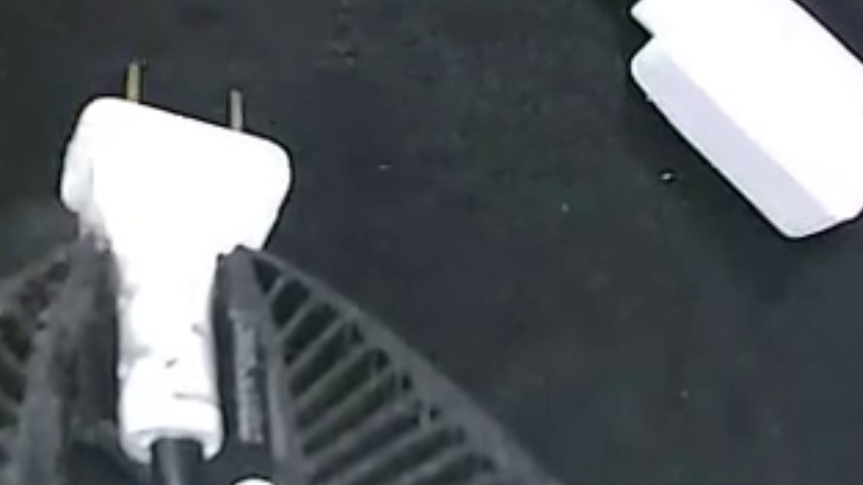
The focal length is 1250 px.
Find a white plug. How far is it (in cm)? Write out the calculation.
Location: (756, 84)
Opposite edges: (702, 153), (825, 30)
Span in the image = √((825 - 702)² + (153 - 30)²) = 174 px
True span ≈ 3.2 cm
Distance = focal length · true span / span in the image = 1250 · 3.2 / 174 = 23.0 cm
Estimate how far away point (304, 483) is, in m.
0.096
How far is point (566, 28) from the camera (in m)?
0.250
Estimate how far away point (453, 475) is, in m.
0.095
